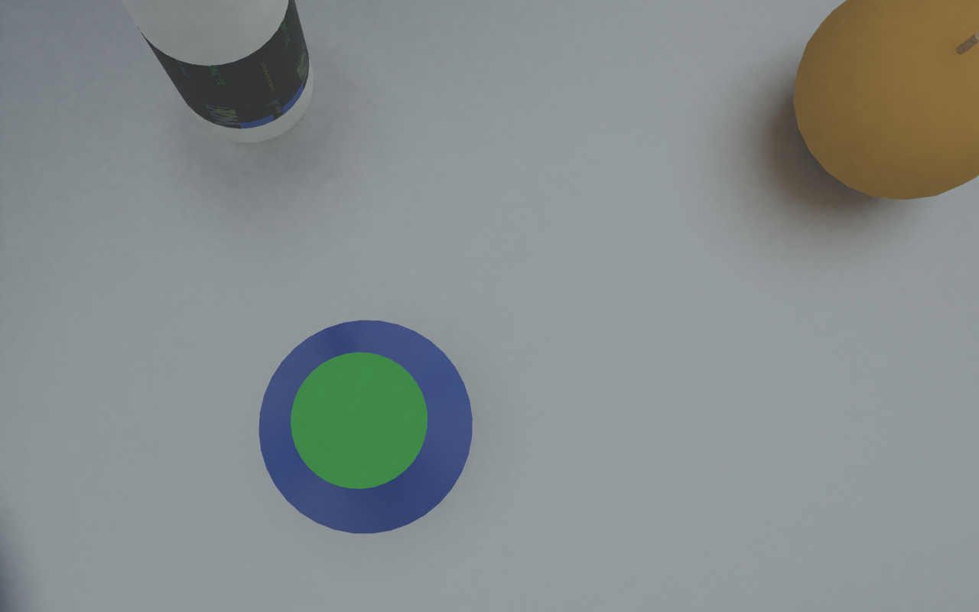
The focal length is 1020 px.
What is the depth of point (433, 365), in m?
0.255
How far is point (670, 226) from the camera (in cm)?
35.1
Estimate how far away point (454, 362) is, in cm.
33.8
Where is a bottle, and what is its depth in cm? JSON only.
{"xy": [365, 427], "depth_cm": 22.5}
